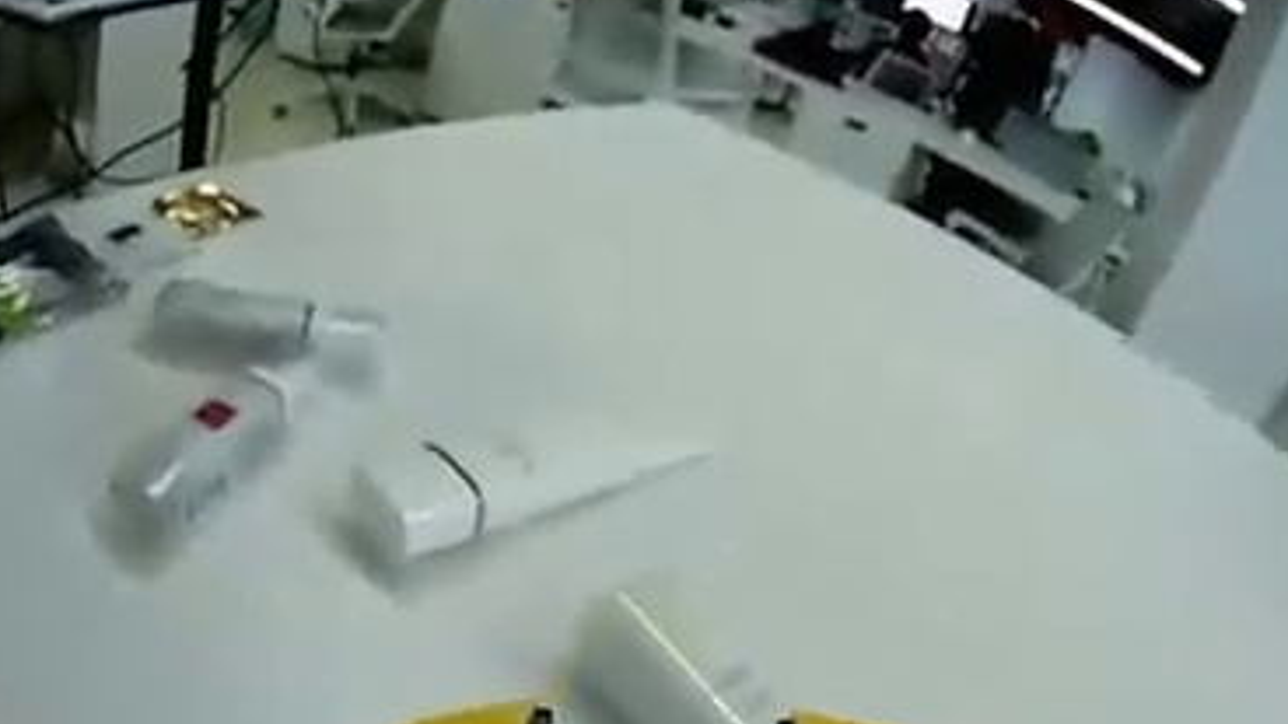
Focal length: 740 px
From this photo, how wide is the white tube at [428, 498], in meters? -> 0.035 meters
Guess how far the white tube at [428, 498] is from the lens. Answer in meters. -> 0.259 meters
